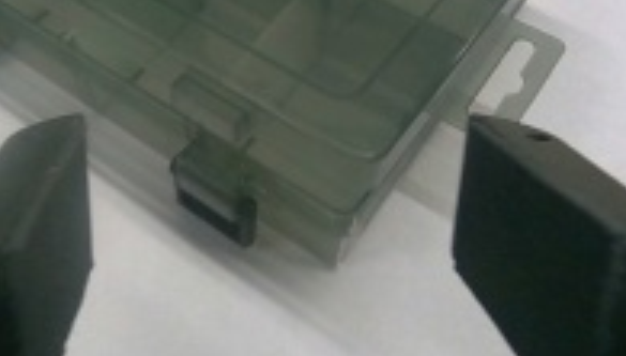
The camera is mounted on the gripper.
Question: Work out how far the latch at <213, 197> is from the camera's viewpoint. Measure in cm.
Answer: 18.9 centimeters

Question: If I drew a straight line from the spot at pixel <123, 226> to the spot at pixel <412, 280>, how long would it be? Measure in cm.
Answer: 8.8 centimeters

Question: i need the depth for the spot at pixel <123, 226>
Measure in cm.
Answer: 21.3 centimeters

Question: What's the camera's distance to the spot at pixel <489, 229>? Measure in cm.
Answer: 9.9 centimeters

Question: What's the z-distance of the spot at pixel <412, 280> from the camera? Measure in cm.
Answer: 20.9 centimeters

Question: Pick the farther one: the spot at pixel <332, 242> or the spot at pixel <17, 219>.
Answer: the spot at pixel <332, 242>

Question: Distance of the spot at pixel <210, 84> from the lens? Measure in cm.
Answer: 18.3 centimeters

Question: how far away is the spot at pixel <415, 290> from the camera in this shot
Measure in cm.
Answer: 20.8 centimeters

